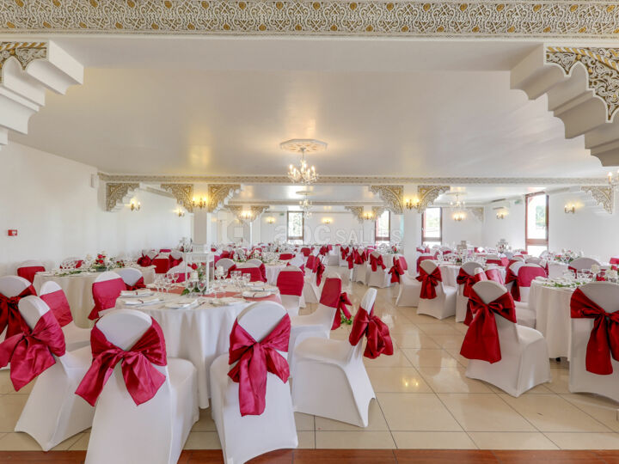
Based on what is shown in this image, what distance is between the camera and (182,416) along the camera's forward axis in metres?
2.13

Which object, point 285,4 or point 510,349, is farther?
point 510,349

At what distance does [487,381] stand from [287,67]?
3255 millimetres

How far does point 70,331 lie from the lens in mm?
3121

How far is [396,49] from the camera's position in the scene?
7.74 feet

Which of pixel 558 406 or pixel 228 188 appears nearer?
pixel 558 406

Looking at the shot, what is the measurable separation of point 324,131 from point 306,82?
5.48ft

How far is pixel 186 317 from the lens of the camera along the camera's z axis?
104 inches

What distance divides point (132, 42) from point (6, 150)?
4.94 metres

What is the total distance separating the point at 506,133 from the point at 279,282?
4.08 meters

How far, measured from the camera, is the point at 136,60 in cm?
251

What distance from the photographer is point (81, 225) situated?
7594 mm

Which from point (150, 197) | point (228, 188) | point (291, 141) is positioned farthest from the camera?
point (150, 197)

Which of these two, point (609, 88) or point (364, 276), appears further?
point (364, 276)

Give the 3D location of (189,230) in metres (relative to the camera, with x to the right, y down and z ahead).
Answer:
(-5.20, -0.06, 14.95)

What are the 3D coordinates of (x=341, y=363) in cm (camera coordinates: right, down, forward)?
(24, 96, 252)

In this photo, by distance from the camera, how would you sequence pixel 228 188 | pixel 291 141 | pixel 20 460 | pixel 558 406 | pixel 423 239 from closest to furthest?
pixel 20 460 < pixel 558 406 < pixel 291 141 < pixel 228 188 < pixel 423 239

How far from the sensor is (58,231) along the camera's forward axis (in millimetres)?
6840

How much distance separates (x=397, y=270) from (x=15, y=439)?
6.57 m

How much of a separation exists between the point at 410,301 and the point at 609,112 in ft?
16.2

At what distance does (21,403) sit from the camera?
2.77 m

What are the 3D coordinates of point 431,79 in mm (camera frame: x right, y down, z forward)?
(1196, -1500, 3391)

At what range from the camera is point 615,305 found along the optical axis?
282 cm
